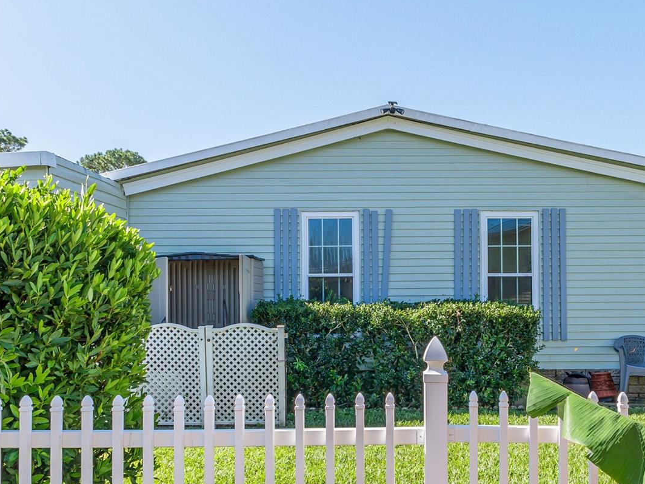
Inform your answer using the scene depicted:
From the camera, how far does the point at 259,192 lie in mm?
9140

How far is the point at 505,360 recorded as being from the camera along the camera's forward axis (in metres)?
7.48

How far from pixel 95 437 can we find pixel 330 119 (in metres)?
6.88

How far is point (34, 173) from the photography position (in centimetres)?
717

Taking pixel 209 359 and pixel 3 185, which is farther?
pixel 209 359

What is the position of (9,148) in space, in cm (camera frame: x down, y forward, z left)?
(-692, 3991, 2301)

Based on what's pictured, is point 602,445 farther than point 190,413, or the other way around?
point 190,413

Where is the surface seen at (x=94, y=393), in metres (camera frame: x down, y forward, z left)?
(0.88, 3.17, 1.33)

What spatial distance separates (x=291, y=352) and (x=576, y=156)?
577 cm

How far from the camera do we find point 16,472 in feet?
9.73

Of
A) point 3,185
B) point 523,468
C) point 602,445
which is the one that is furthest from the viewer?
point 523,468

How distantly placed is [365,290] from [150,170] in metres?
4.19

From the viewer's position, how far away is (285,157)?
909 cm

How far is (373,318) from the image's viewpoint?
7.81 metres

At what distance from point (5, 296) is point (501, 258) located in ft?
24.9

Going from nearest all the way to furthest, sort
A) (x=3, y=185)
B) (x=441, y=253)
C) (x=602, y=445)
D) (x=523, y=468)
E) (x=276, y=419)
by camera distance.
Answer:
(x=602, y=445), (x=3, y=185), (x=523, y=468), (x=276, y=419), (x=441, y=253)

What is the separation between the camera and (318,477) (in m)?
4.83

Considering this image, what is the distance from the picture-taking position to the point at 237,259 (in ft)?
29.1

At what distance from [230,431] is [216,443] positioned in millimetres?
84

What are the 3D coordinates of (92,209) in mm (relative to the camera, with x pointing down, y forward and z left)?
(-212, 3437, 1468)

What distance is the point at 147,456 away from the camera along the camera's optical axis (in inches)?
102

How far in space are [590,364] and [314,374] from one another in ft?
15.6

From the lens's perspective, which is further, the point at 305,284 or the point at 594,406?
the point at 305,284
